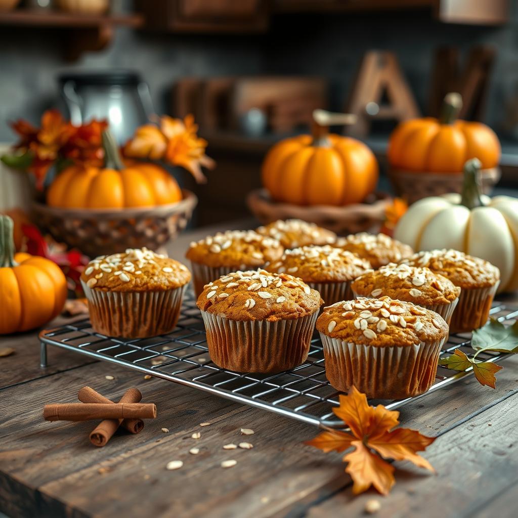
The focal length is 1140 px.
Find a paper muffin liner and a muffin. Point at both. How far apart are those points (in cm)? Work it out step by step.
Paper muffin liner: pixel (381, 368), depth ≈ 67.3 cm
Muffin: pixel (382, 347), depth ≈ 67.3 cm
Offset across the image ≈ 1.2 cm
Depth offset = 67.3 - 67.3 = 0.0 cm
Straight-line distance = sqrt(offset across the image^2 + depth offset^2) = sqrt(1.2^2 + 0.0^2) = 1.2 cm
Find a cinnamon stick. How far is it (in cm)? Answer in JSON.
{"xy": [99, 411], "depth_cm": 66.3}
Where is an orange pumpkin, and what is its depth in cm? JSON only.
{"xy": [113, 184], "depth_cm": 98.6}
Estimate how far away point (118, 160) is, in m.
1.01
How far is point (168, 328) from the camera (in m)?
0.80
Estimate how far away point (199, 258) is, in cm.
87.9
